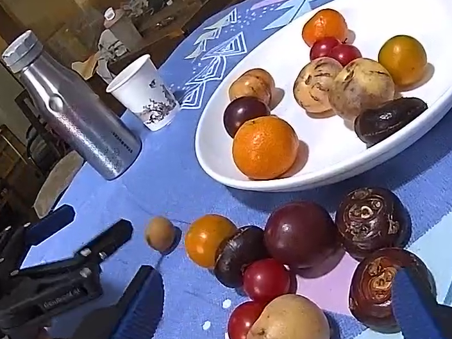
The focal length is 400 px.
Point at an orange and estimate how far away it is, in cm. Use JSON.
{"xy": [264, 147], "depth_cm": 26.6}
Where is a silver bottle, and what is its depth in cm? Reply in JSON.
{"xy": [65, 98], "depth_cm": 41.6}
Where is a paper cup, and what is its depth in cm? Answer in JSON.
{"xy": [140, 89], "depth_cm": 46.4}
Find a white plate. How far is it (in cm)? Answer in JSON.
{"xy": [438, 16], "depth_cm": 29.9}
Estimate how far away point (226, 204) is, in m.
0.318
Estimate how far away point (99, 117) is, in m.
0.449
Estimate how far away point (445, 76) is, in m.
0.262
